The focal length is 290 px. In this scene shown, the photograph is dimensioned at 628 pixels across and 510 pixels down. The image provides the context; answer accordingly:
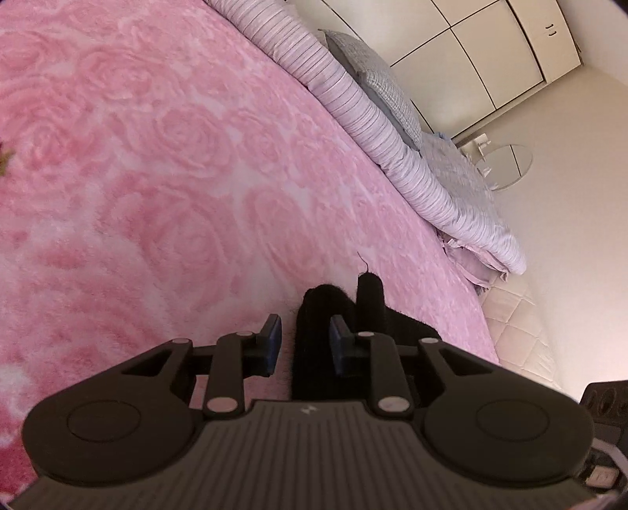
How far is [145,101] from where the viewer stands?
0.21 metres

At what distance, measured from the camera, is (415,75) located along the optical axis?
1.57m

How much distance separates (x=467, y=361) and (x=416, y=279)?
537mm

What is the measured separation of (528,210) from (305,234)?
1.60m

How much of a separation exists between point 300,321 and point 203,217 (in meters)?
0.10

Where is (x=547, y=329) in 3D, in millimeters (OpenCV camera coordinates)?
(1072, 351, 971)

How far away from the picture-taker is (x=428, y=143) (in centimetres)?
116.4

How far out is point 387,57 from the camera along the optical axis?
4.851 feet

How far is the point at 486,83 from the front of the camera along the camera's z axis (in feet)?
5.21

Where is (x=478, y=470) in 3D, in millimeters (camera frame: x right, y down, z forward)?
(32, 41, 37)

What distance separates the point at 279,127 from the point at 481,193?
96.8 cm

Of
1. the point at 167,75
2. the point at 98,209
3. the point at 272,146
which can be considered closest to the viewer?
the point at 98,209

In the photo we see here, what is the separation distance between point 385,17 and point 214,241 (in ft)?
5.97

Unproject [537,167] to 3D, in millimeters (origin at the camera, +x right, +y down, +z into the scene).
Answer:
(1411, -521, 1364)

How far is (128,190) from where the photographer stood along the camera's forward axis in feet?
0.54

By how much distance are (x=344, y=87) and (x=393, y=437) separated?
0.71m

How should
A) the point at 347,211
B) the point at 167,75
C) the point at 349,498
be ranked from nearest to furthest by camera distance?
the point at 349,498 → the point at 167,75 → the point at 347,211

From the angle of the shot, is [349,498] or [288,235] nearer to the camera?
[349,498]

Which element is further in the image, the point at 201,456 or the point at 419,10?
the point at 419,10

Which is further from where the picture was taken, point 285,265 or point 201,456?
point 285,265

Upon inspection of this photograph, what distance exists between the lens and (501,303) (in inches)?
42.37

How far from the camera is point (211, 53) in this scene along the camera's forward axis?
36.2 cm

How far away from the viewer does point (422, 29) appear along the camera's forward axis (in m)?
1.32
